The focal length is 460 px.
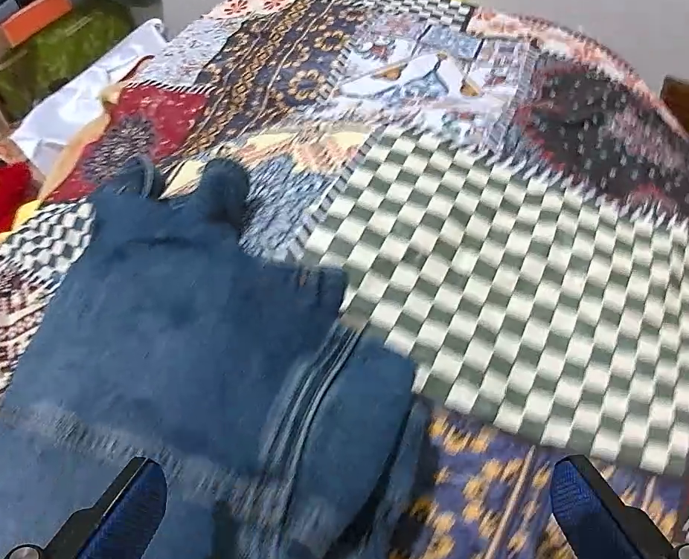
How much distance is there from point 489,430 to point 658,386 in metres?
0.11

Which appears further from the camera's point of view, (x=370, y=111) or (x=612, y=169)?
(x=370, y=111)

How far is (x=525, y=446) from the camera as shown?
8.59 inches

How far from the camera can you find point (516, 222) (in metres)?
0.30

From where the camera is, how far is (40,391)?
0.644 ft

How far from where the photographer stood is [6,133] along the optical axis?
1.39 m

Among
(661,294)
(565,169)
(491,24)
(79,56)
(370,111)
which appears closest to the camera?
(661,294)

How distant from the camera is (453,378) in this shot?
0.25 m

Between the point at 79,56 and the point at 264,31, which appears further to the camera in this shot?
the point at 79,56

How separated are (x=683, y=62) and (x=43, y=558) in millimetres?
1522

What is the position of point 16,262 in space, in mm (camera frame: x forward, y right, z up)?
(411, -361, 28)

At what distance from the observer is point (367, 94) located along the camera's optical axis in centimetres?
46.5

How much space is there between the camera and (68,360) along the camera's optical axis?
20.2 cm

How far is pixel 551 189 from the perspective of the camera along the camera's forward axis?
31.5cm

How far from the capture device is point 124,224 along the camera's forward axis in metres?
0.23

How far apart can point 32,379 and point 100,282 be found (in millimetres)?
67

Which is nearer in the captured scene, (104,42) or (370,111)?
(370,111)

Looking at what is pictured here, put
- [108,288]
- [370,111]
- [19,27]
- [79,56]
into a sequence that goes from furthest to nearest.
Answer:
[79,56]
[19,27]
[370,111]
[108,288]

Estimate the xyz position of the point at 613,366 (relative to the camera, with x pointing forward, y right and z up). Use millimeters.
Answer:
(231, 157, -48)

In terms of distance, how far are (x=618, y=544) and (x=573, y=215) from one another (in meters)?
0.28

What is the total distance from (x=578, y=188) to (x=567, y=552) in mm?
257

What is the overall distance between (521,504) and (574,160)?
27.0 centimetres

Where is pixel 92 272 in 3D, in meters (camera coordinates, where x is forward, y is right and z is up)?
(0.230, -0.142, 0.007)
